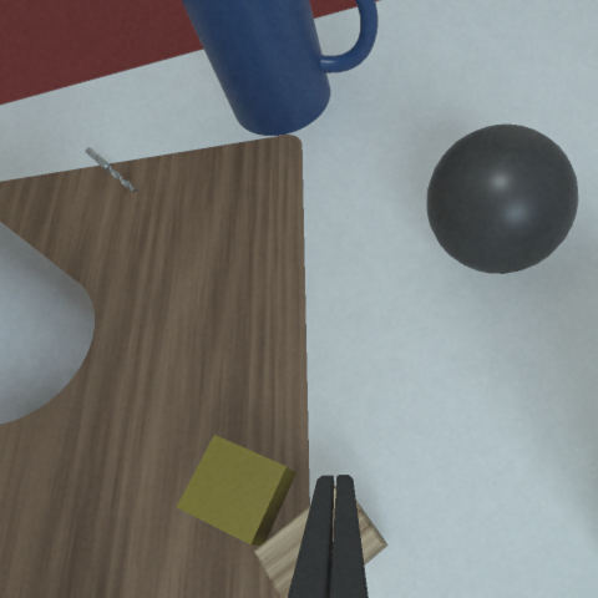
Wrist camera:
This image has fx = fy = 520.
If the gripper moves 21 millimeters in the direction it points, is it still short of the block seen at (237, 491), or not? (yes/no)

yes

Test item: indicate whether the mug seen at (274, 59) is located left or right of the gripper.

left

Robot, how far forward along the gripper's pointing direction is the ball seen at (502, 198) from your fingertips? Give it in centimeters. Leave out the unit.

9.6

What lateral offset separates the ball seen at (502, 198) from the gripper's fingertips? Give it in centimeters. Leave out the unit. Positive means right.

6.4

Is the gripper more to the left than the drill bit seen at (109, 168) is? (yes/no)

no

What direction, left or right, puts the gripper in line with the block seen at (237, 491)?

left

